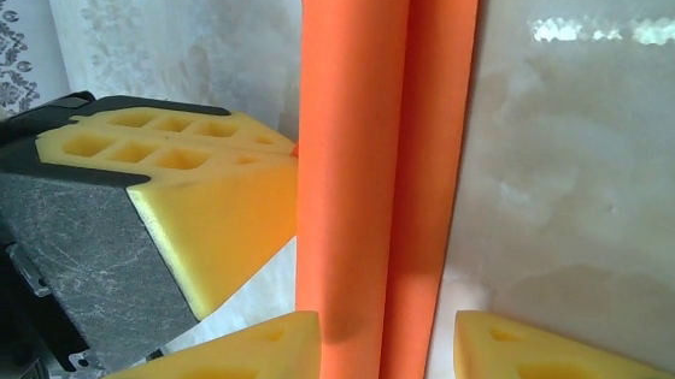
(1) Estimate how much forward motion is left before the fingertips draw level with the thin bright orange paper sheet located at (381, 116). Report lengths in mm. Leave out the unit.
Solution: 6
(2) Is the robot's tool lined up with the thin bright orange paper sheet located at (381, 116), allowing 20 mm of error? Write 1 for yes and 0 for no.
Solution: 0
